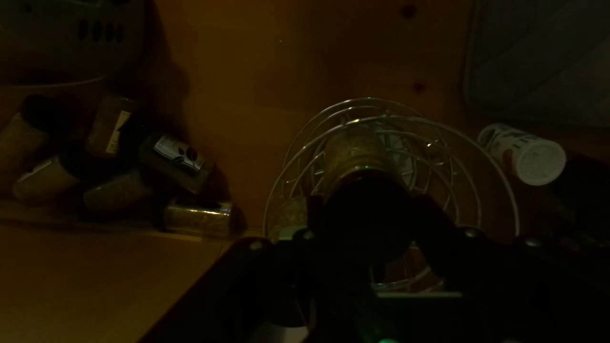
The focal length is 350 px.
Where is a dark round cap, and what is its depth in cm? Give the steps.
Pixel: (45, 115)
Opposite edges: (39, 130), (54, 99)
Size in the image = √((54 − 39)² + (130 − 99)²) = 34 px
Actual size ≈ 4.0 cm
Distance from the camera = focal length × actual size ÷ size in the image = 350 × 4.0 ÷ 34 = 41.2 cm
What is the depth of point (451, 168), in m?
0.394
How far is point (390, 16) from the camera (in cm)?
35.5
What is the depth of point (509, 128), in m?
0.354
